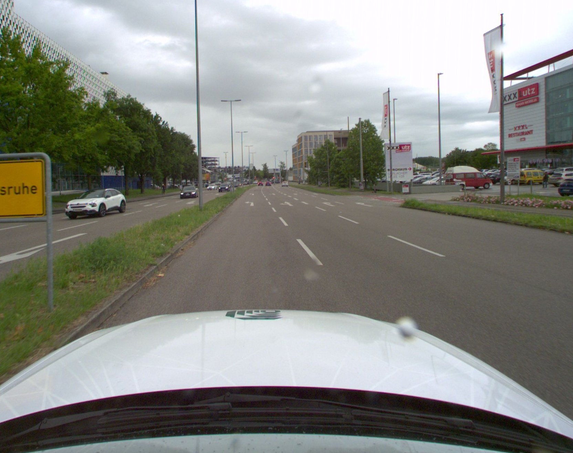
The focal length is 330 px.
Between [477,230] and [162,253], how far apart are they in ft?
32.9

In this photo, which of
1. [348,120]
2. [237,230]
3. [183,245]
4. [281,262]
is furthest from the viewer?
[348,120]

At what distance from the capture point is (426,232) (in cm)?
1120

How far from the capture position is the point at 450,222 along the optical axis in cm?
1395

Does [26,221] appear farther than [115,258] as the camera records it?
Yes

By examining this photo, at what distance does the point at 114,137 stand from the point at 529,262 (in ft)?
128

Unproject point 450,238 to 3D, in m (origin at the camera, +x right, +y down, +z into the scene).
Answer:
(4.52, 0.27, 10.15)

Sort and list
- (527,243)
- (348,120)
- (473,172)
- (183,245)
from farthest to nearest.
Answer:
(348,120) > (473,172) > (527,243) > (183,245)

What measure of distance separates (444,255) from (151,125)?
2044 inches

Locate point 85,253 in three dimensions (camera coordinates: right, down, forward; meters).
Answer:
(-3.34, 0.45, 5.27)

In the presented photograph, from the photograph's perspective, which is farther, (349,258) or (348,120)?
(348,120)

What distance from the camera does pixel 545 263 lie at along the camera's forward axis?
7.09 metres

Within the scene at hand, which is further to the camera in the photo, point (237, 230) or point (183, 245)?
point (237, 230)

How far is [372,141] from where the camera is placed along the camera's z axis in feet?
155

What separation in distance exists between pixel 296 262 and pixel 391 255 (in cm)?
218

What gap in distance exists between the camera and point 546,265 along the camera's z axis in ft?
22.9

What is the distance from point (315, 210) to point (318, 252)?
38.2 feet

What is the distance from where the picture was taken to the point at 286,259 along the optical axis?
704 cm

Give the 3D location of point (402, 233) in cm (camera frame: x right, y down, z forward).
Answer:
(353, 15, 1103)

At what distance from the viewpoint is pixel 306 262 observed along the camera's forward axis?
6.70 metres

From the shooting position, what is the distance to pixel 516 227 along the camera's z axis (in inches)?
496

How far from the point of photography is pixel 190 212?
49.4 feet

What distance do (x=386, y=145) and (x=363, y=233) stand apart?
30.6 m
